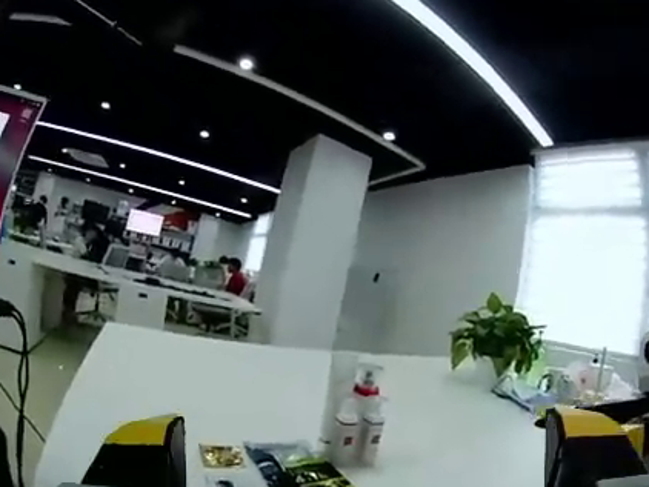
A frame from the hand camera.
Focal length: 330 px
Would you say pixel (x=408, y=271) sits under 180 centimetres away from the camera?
No.
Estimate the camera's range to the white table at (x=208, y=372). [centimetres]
Looks like 75.6 centimetres.
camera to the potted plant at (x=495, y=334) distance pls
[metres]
I'd estimate 1.035 metres.
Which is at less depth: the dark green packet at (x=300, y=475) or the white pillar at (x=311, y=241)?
Pretty sure it's the dark green packet.
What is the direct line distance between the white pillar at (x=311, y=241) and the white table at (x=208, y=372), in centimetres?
Estimated: 239.9 centimetres.
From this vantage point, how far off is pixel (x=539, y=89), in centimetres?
Estimated at 200.6 centimetres.
